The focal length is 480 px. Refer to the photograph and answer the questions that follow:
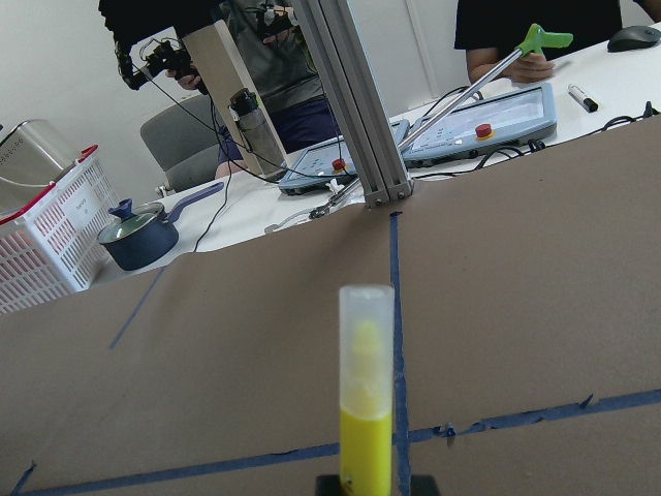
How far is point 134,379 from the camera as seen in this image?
1.836ft

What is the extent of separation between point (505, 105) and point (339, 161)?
1.200 ft

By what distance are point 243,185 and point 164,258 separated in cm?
32.3

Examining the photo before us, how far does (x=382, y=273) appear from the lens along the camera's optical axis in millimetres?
544

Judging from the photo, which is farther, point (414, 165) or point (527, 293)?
point (414, 165)

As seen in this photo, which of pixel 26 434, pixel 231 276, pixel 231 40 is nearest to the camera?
pixel 26 434

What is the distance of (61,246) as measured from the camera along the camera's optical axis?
1036 mm

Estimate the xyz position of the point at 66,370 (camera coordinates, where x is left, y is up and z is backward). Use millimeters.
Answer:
(357, -167, -642)

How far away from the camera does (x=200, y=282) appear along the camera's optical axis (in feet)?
2.303

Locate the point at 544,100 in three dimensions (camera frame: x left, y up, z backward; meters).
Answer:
(-0.418, 0.285, -0.935)

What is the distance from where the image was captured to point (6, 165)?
1180 millimetres

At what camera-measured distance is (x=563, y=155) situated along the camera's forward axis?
0.602 metres

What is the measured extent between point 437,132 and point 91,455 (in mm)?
847

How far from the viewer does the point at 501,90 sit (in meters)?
1.143

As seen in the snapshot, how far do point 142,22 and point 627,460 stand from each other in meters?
1.226

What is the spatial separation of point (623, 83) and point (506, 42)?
18.26 inches

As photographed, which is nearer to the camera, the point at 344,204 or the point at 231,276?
the point at 231,276

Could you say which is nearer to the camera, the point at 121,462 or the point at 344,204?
the point at 121,462

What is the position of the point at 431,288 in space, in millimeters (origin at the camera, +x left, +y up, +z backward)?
(-102, -43, -489)

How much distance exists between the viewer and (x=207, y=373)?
0.515 m

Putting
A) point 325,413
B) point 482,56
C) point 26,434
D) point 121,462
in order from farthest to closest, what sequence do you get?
1. point 482,56
2. point 26,434
3. point 121,462
4. point 325,413

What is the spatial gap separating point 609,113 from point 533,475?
77.8 centimetres

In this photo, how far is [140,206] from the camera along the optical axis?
1.205 m
